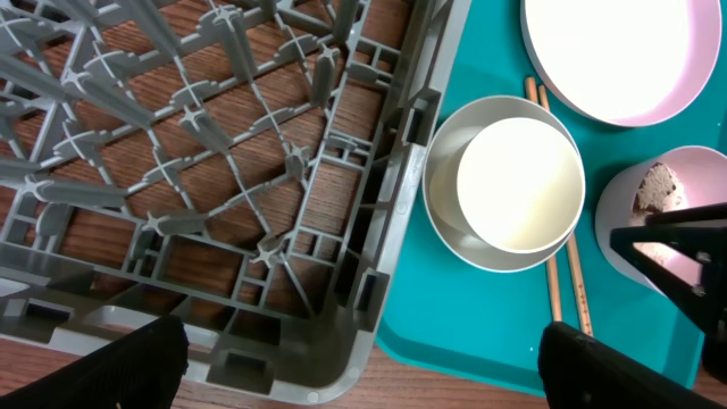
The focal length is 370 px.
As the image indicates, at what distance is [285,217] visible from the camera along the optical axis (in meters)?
0.266

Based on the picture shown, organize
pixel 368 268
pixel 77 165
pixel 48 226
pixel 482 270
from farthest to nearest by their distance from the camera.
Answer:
pixel 482 270, pixel 77 165, pixel 48 226, pixel 368 268

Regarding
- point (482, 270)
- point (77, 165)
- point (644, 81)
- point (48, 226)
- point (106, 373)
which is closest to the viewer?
point (106, 373)

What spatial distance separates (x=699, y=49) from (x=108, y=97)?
44.9 cm

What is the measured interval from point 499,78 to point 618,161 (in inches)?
5.15

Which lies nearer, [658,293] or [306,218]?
[306,218]

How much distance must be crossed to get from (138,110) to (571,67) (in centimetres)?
32.5

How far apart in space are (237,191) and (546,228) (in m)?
0.203

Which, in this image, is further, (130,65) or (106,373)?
(130,65)

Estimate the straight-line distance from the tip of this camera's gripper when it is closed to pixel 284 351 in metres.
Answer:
0.126

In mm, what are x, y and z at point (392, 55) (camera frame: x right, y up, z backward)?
(20, 110, -270)

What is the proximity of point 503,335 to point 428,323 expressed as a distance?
0.214 ft

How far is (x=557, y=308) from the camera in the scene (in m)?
0.301

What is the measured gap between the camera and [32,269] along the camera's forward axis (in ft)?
0.649

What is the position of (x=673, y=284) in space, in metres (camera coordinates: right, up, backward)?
(0.190, -0.049, -0.225)

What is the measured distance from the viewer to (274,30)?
0.270 m

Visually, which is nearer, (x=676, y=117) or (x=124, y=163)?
(x=124, y=163)

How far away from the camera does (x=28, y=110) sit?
230 mm

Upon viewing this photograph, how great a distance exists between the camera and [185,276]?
0.832 ft

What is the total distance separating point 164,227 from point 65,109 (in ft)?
0.434

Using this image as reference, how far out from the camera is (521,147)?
0.207 metres

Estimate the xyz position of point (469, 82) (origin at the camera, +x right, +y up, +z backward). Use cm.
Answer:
(8.4, 9.9, -29.5)

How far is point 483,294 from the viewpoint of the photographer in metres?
0.295

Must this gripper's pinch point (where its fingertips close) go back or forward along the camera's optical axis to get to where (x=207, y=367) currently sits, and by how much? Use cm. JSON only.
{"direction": "forward", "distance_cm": 6.9}

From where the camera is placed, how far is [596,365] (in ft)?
0.240

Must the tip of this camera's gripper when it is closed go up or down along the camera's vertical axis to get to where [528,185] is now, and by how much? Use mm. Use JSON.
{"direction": "up", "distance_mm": 45}

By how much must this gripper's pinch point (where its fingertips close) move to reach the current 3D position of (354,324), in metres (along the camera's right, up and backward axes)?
(-0.004, -0.026, -0.090)
